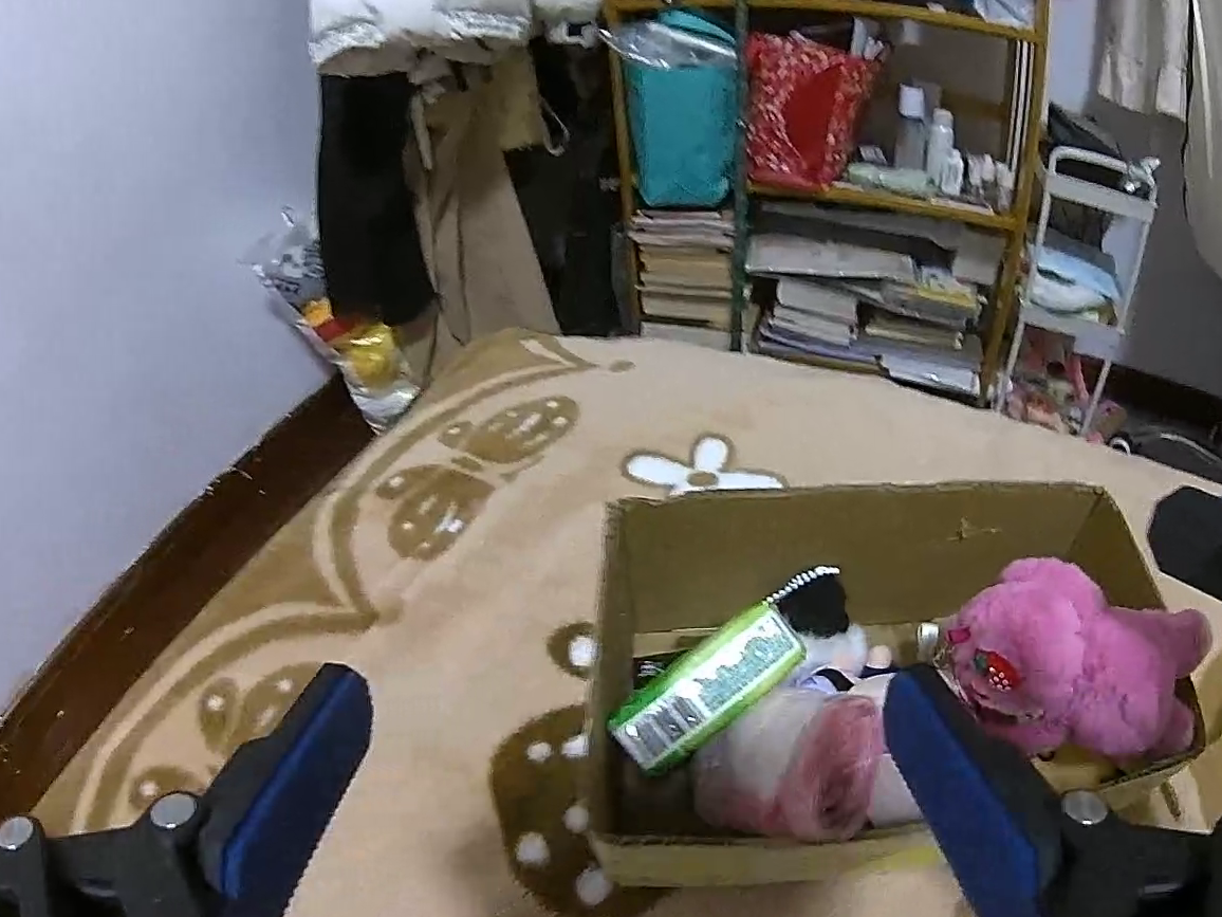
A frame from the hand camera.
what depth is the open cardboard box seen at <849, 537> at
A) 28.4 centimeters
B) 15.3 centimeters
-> A) 28.4 centimeters
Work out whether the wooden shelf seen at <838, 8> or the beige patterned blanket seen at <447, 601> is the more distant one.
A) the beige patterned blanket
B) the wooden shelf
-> B) the wooden shelf
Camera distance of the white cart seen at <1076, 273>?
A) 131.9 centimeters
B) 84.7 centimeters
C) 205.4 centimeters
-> B) 84.7 centimeters
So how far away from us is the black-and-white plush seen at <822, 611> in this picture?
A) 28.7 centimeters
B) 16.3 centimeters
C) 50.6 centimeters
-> A) 28.7 centimeters
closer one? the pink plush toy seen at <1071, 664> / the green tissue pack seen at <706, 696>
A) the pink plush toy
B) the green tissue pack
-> A) the pink plush toy
